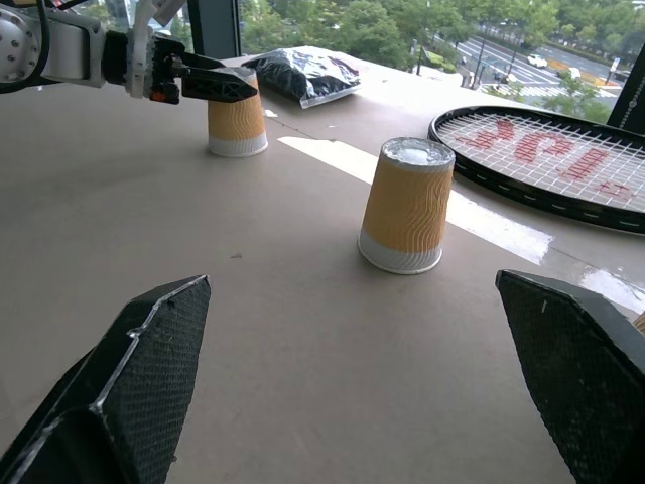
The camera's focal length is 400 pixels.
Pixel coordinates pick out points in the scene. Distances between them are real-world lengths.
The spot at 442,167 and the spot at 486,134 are 28 cm apart.
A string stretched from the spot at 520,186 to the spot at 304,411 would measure 32 cm.
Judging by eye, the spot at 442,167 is 28 cm from the camera.
